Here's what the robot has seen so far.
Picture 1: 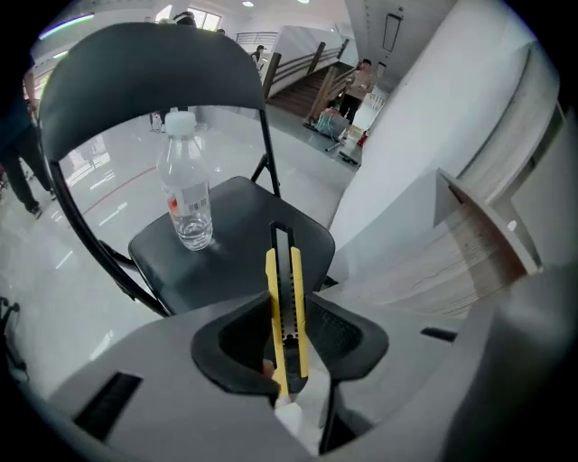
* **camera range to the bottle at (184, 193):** 0.140 metres
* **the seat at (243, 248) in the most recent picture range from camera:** 0.271 metres
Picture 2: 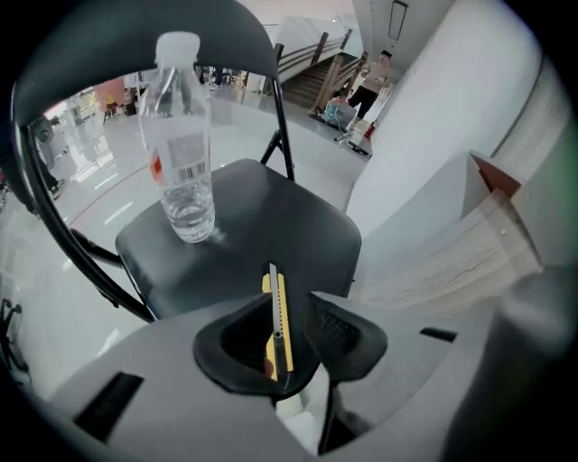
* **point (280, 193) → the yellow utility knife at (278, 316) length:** 0.237 metres
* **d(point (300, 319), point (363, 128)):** 4.024 metres
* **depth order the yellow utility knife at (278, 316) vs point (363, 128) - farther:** Point (363, 128)
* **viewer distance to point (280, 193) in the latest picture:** 0.297 metres
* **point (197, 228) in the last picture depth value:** 0.161 metres
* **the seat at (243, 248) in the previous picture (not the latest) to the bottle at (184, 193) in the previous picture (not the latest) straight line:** 0.160 metres
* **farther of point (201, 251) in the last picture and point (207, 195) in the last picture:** Point (201, 251) in the last picture
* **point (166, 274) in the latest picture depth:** 0.141 metres
